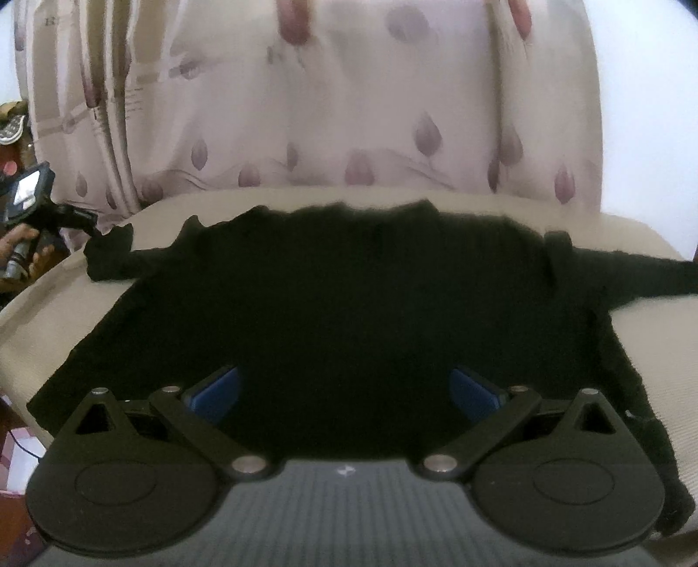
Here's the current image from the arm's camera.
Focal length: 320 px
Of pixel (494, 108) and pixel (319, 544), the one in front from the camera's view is pixel (319, 544).
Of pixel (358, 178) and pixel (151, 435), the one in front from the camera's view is pixel (151, 435).
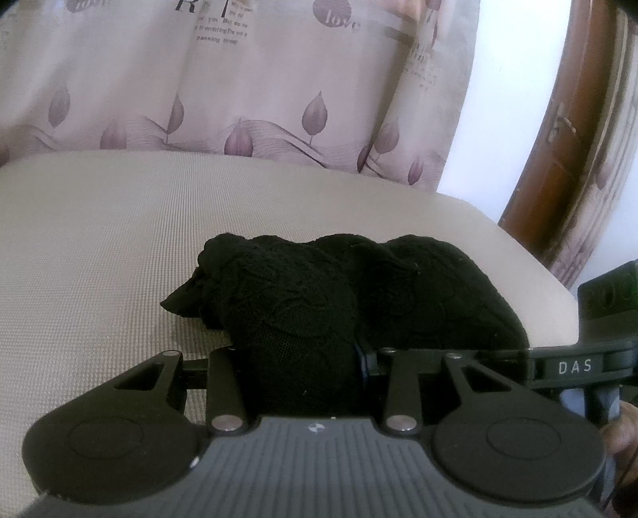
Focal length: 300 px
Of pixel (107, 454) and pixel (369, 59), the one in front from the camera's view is pixel (107, 454).
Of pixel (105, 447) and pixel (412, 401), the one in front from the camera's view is pixel (105, 447).
